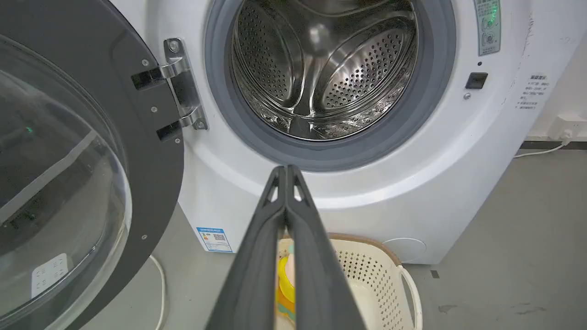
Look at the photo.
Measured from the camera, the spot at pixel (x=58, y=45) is 19.9 centimetres away.
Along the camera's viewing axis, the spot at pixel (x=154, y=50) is 30.2 centimetres out.
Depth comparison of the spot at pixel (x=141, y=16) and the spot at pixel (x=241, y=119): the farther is the spot at pixel (x=241, y=119).
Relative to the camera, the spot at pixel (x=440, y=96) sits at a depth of 31.0 centimetres.
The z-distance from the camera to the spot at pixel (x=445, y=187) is 38.3 centimetres.
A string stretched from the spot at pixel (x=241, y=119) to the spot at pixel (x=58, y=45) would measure 22.4 centimetres.
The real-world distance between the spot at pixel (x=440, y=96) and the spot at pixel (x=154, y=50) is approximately 40.6 centimetres.
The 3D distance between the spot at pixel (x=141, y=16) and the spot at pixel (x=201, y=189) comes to 30.5 centimetres.
